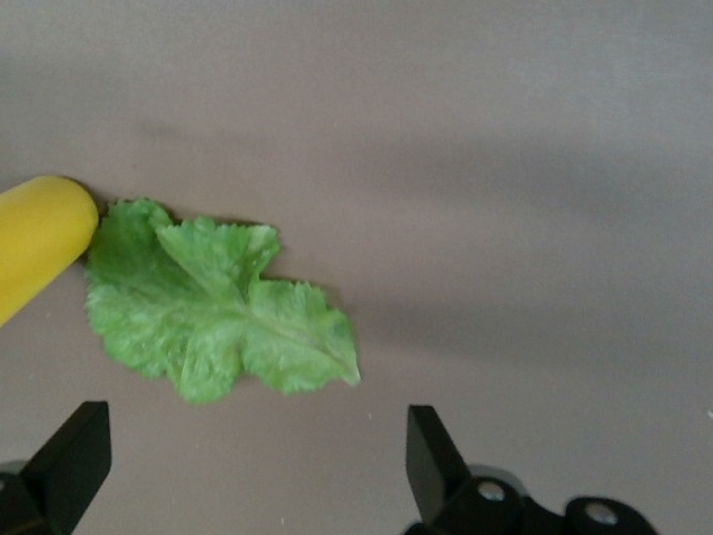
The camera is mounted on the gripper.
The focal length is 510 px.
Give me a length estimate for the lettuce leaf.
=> 15.8 centimeters
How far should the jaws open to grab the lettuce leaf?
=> 10.2 centimeters
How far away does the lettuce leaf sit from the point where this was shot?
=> 28.9 centimeters
